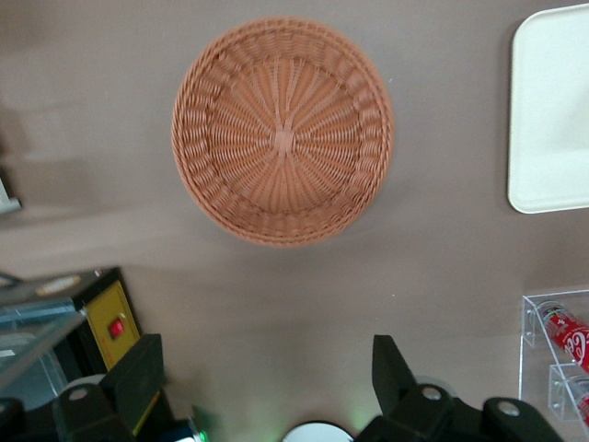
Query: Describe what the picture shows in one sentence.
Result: A camera looks down on a plain grey-brown surface holding a round woven basket, a white tray, a clear rack with red cans, and a black and yellow appliance with a red switch, with dark gripper parts along the bottom edge.
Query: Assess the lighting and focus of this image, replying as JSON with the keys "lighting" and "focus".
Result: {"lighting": "indoor light with soft shadows and a bright reflection on the surface near the bottom", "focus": "mostly sharp, with the woven texture clearly visible"}
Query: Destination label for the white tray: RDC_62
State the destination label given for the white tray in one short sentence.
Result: The white tray should go to RDC_62.
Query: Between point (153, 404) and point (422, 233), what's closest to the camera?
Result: point (422, 233)
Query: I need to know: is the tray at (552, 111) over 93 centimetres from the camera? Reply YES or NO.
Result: NO
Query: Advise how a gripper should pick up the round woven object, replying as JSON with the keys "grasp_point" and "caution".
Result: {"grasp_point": "pinch the raised outer rim from above", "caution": "use gentle force so the woven strands are not crushed or bent"}
